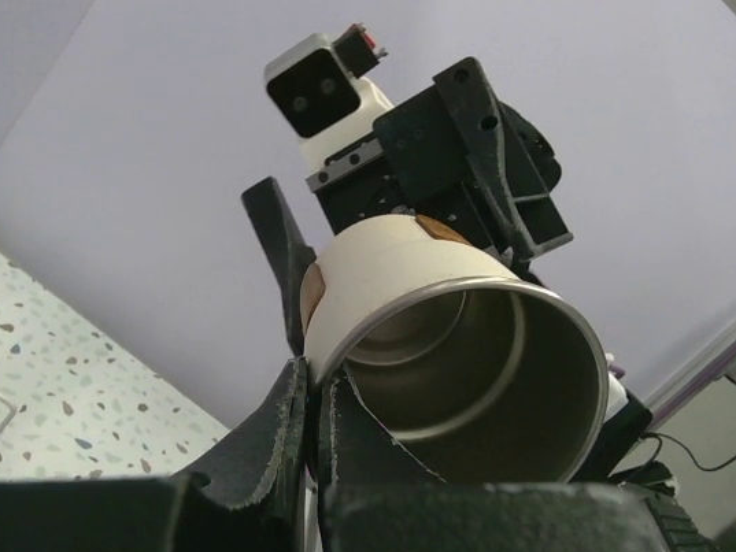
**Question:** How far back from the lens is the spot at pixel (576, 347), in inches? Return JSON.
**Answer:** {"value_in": 5.6}

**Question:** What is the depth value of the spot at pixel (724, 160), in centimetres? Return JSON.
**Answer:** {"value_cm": 76.3}

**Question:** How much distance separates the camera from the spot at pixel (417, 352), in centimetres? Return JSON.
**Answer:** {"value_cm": 18.6}

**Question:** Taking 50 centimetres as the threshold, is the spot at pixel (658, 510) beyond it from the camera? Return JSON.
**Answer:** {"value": true}

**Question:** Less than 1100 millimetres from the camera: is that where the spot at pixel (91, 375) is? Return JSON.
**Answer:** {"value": true}

